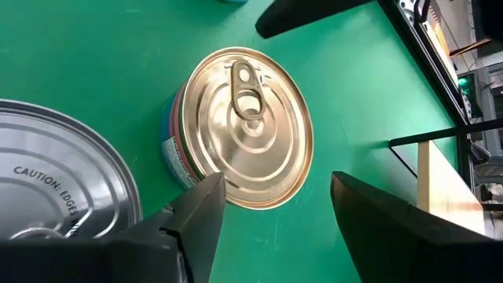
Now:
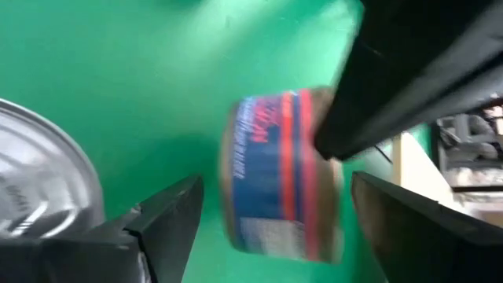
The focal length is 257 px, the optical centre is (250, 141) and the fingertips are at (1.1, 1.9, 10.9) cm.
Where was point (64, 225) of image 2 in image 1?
[110, 226]
